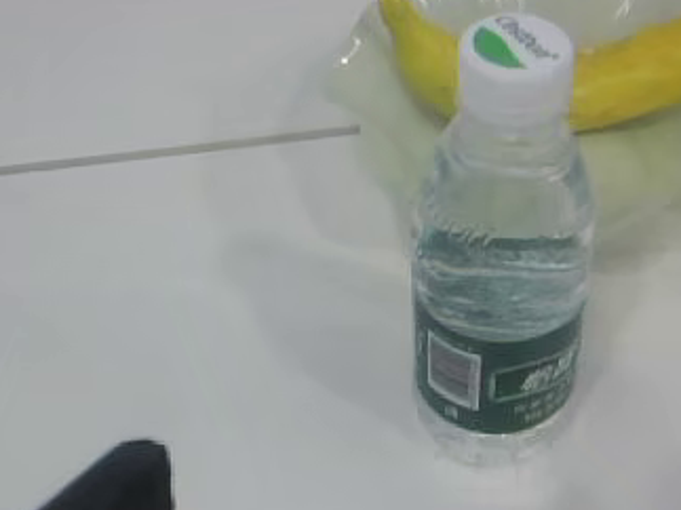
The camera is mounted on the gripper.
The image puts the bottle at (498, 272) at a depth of 31.2 cm.
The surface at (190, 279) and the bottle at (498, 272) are 18.6 cm apart.
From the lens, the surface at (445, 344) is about 33.8 cm away.
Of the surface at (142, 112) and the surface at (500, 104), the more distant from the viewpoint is the surface at (142, 112).
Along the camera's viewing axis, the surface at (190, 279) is 45.9 cm out.
